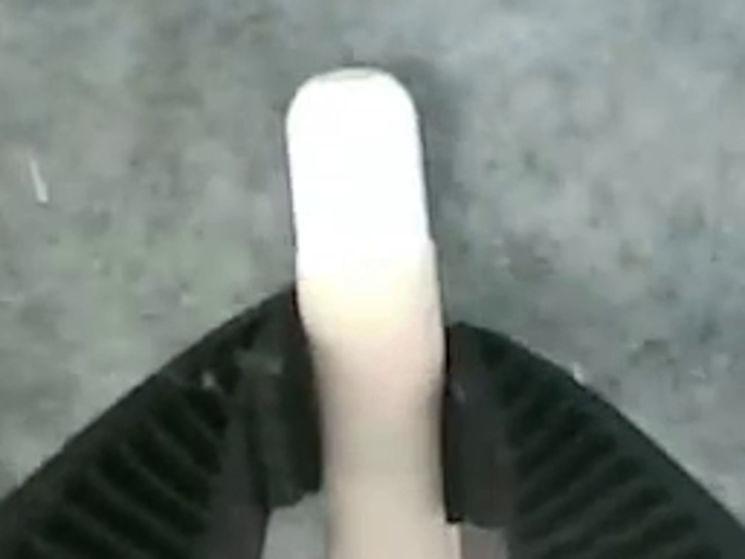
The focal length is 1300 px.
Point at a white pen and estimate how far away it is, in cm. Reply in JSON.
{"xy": [363, 215], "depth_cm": 11.5}
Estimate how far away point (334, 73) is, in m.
0.114
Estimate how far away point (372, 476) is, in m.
0.119
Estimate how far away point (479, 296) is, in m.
0.119
